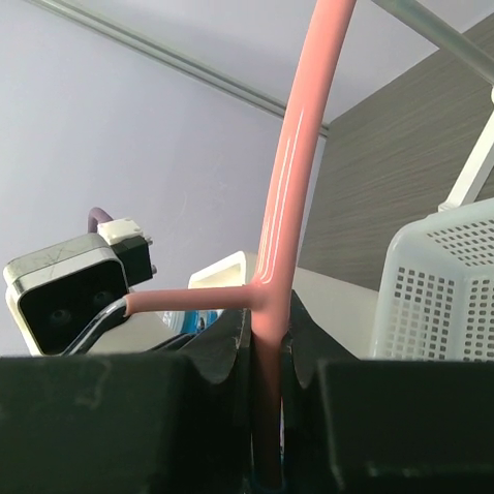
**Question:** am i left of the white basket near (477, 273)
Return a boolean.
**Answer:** true

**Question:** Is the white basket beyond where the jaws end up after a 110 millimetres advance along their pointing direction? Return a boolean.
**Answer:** true

